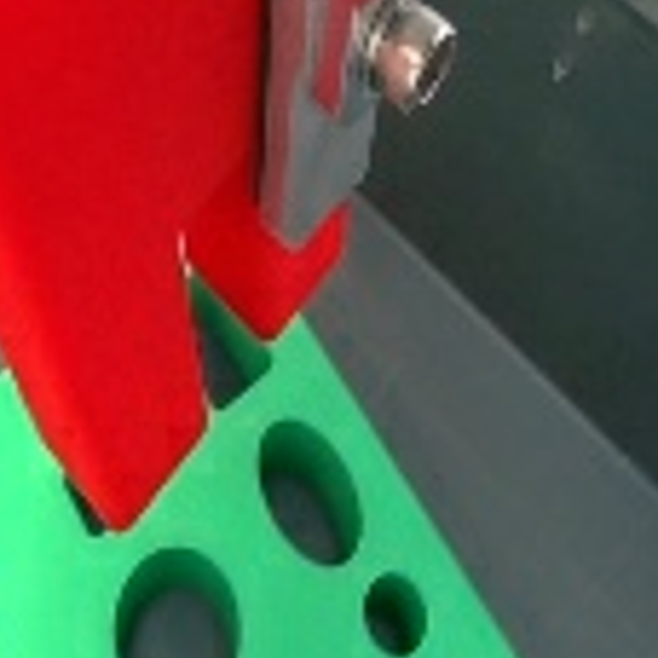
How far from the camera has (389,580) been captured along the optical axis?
0.398 meters

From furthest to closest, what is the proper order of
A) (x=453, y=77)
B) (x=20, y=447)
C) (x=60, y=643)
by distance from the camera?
1. (x=453, y=77)
2. (x=20, y=447)
3. (x=60, y=643)

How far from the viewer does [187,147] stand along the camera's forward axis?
13.1 cm

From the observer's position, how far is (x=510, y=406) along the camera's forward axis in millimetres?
484

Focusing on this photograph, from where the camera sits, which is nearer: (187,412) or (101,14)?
(101,14)

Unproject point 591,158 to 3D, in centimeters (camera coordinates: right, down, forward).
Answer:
(11.8, -5.9, 42.9)

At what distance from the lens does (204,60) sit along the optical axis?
0.124 meters

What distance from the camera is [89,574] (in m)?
0.371

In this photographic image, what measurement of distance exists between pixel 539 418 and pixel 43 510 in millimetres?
254

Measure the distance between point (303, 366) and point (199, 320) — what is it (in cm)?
7.7

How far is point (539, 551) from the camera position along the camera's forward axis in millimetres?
460

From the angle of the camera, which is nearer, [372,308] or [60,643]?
[60,643]

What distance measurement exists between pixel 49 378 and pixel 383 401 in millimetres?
344

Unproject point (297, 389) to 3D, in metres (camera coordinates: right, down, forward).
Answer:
(-0.015, 0.021, 0.415)

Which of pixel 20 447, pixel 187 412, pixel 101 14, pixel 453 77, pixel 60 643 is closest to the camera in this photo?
pixel 101 14

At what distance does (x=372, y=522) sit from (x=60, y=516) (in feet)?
0.441

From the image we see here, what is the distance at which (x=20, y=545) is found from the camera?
14.57 inches

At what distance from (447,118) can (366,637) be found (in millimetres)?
198

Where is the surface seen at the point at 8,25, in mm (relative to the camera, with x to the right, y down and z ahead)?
(-35, -25, 94)

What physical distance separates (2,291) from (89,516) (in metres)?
0.294

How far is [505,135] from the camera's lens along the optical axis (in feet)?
1.477

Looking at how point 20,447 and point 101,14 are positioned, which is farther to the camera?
point 20,447

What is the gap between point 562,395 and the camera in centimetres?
49.1
